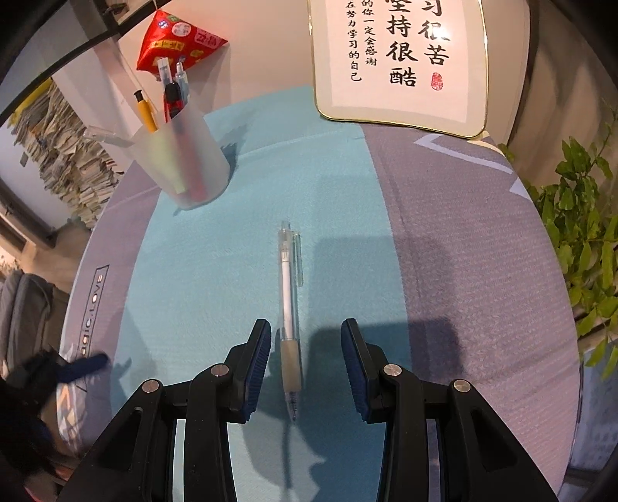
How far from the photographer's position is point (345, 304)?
0.475 feet

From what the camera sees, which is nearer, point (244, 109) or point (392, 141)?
point (392, 141)

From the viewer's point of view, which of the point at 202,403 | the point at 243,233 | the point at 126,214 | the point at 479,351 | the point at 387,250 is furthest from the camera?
the point at 126,214

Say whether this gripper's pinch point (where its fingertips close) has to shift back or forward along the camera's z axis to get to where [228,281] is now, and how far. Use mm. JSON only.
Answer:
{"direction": "forward", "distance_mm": 42}

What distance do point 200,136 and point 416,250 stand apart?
0.653 ft

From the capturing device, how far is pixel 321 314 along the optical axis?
0.476 ft

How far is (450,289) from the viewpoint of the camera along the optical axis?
0.434 ft

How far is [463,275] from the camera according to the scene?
5.25 inches

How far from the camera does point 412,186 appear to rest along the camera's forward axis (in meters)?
0.17

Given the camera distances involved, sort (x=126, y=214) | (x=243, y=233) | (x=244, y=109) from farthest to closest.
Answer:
(x=244, y=109), (x=126, y=214), (x=243, y=233)

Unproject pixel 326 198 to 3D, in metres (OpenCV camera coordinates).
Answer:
(0.015, -0.053, 0.187)

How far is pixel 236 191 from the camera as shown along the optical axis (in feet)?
0.71

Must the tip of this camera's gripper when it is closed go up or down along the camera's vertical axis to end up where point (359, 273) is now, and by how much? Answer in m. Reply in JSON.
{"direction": "up", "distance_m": 0.030}

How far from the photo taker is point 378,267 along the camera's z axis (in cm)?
15.1

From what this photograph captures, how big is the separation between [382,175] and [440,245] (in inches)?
3.09

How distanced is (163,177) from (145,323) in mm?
133

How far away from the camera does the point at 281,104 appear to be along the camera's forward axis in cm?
29.4

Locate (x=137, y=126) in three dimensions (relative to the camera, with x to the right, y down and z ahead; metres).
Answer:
(-0.499, -0.402, 0.479)

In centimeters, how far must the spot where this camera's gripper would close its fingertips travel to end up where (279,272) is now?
5.2

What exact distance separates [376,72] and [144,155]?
24.0cm

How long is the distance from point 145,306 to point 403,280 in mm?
216

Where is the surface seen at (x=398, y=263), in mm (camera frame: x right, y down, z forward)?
(60, 0, 149)

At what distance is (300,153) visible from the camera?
8.73 inches

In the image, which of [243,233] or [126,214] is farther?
[126,214]

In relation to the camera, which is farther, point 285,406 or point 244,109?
point 244,109

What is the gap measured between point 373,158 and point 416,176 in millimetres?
44

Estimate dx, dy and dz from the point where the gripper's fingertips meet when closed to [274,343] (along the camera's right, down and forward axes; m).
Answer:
(-0.021, 0.014, 0.014)
